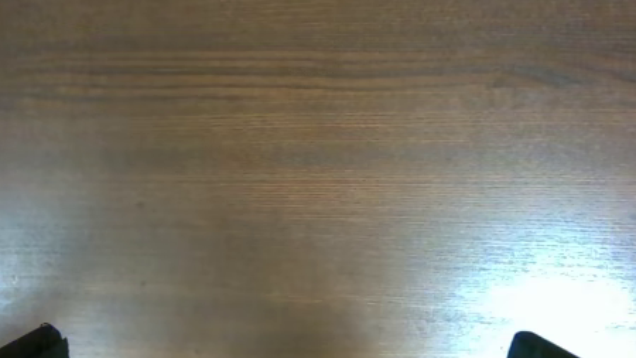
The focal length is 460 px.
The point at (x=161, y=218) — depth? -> 15.3 inches
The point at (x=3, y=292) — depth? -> 16.4 inches
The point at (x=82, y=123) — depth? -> 14.7 inches
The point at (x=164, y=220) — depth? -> 15.3 inches
